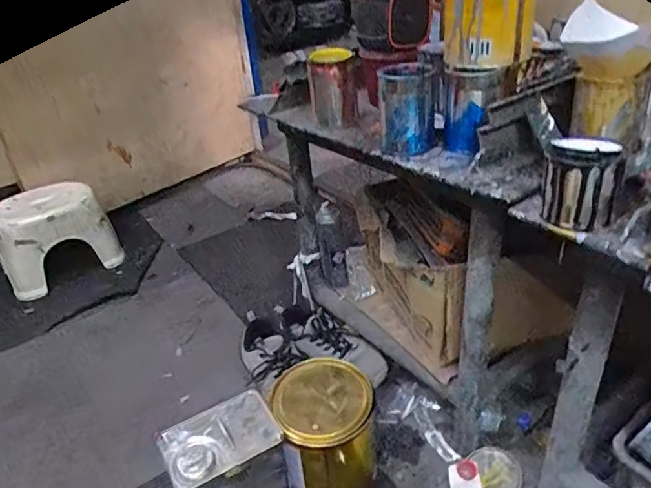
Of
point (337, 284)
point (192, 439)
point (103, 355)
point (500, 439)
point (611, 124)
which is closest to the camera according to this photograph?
point (611, 124)

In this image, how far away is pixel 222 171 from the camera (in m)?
2.042

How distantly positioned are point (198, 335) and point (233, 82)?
3.472ft

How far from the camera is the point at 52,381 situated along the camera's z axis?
1242mm

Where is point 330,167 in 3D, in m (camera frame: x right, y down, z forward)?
(0.020, -0.285, 1.900)

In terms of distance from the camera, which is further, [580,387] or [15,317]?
[15,317]

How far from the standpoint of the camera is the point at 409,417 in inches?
38.13

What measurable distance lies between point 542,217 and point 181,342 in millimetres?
933

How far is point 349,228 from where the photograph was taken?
1.040m

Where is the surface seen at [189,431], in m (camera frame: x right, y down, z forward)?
(-0.195, 0.269, 0.732)

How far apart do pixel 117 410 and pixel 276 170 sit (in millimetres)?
1263

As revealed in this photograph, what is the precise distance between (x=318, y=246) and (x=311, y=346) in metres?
0.206

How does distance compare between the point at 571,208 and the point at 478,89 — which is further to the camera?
the point at 478,89

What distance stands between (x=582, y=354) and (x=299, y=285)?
609 millimetres

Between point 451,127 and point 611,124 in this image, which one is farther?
point 451,127

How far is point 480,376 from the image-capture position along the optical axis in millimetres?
794

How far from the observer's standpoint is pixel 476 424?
887 mm

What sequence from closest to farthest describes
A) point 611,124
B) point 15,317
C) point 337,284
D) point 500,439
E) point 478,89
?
point 611,124 → point 478,89 → point 500,439 → point 337,284 → point 15,317

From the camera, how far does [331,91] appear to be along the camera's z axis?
77.3 cm

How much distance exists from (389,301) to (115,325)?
723 mm

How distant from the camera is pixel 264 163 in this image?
6.964 feet

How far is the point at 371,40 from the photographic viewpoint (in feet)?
2.734

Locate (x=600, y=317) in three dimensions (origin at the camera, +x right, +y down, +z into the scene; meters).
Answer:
(0.314, 0.084, 0.581)
